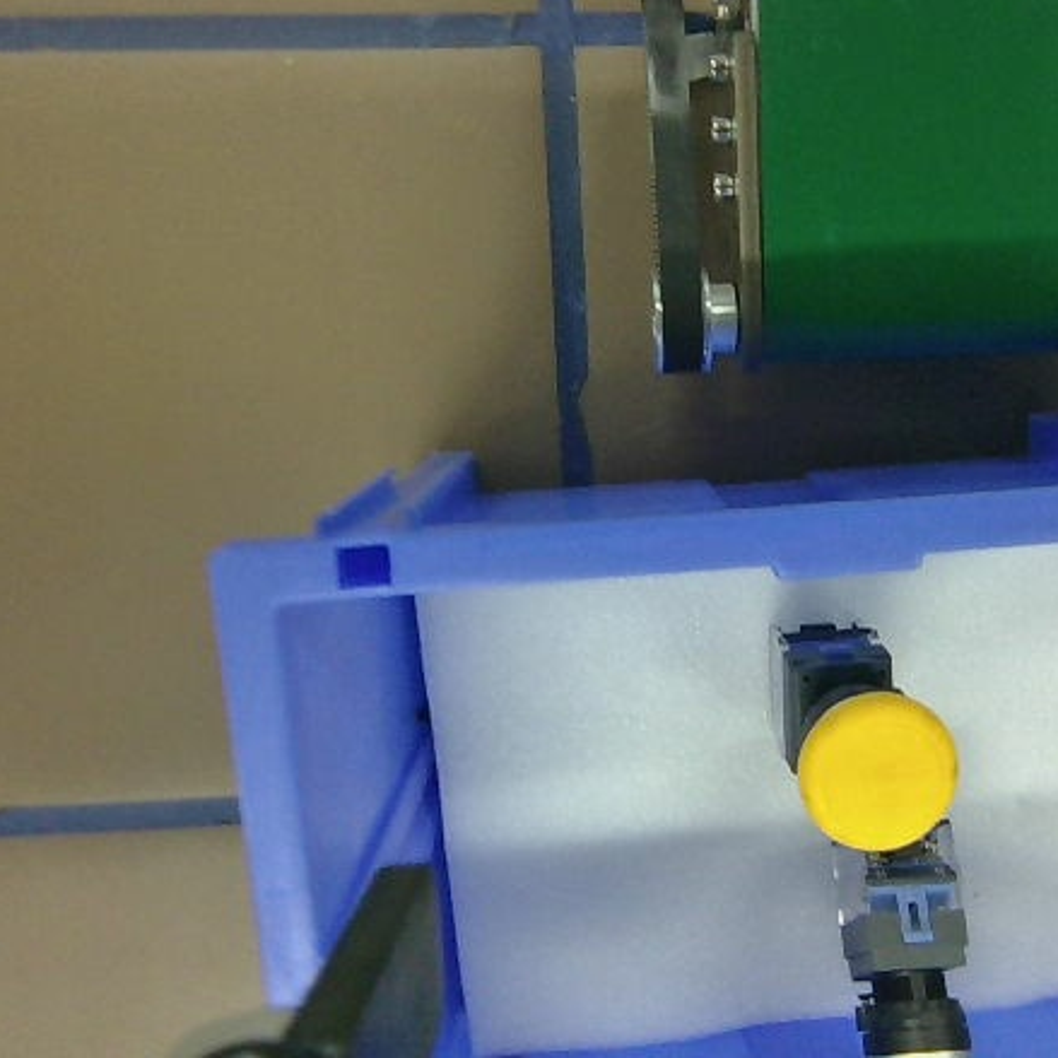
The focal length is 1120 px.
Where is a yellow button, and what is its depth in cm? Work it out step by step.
Pixel: (880, 755)
Endpoints: (821, 829), (934, 716)
Apparent size = sqrt((934 - 821)**2 + (829 - 716)**2) = 160 px
Real size ~ 3.8 cm
Depth = focal length * real size / apparent size = 1120 * 3.8 / 160 = 26.6 cm
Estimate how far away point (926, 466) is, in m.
0.35
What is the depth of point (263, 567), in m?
0.21
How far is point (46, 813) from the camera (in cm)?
35.7
